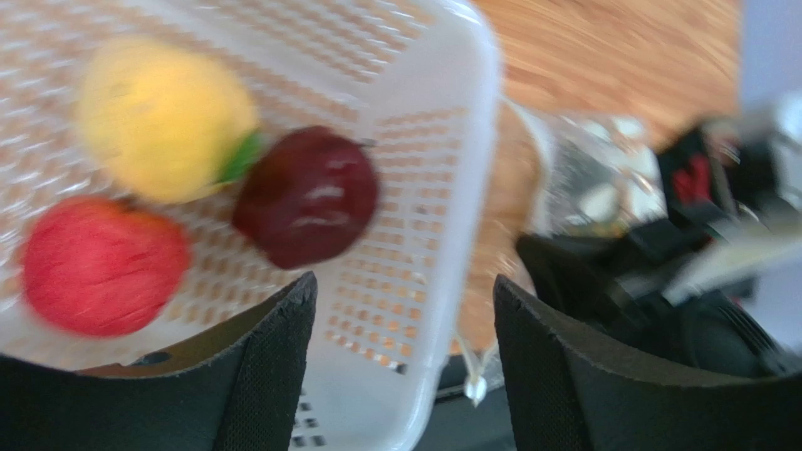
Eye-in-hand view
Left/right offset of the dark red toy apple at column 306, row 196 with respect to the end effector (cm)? Left 5.4 centimetres.
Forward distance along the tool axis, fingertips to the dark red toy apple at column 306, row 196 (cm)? 7.3 centimetres.
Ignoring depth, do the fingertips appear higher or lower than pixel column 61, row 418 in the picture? Higher.
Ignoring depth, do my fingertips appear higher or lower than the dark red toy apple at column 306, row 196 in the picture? Lower.
